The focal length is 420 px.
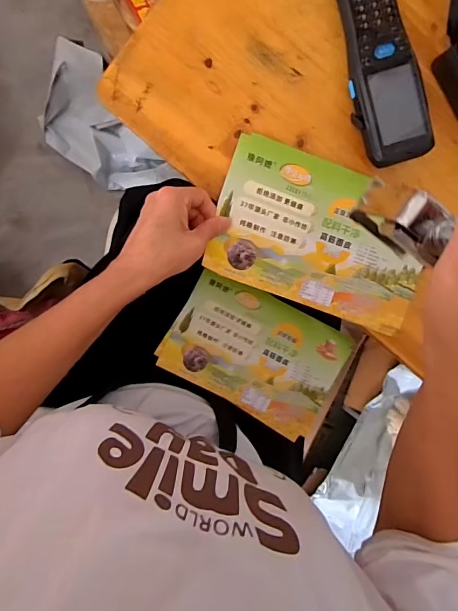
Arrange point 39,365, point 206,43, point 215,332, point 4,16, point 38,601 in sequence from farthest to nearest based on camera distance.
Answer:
point 4,16 → point 215,332 → point 206,43 → point 39,365 → point 38,601

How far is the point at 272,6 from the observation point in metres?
0.407

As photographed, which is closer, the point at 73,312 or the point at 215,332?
the point at 73,312

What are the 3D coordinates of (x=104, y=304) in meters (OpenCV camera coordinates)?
(-0.108, -0.001, 0.361)

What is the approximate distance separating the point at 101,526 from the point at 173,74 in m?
0.389

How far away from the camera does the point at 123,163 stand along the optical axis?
859mm

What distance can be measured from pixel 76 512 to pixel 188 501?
7.4 cm

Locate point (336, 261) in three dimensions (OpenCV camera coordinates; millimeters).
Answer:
(114, -47, 444)

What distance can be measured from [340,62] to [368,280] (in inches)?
8.77

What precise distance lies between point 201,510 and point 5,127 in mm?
917

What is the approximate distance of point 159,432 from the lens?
1.037ft

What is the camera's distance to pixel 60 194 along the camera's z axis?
2.874ft

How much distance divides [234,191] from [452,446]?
29.4cm

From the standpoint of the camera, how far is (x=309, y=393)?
20.63 inches

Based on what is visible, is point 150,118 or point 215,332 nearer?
point 150,118

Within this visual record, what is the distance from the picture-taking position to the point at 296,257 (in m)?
0.439

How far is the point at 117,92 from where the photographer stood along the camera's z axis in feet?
1.338

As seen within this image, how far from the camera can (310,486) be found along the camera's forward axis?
30.59 inches

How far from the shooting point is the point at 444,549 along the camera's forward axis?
0.328 metres

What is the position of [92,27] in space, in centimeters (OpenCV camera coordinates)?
(-26.8, -54.6, 82.2)

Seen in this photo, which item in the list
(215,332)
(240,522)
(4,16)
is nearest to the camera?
(240,522)

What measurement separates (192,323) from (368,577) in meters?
0.308

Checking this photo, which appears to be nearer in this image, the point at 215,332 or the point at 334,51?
the point at 334,51
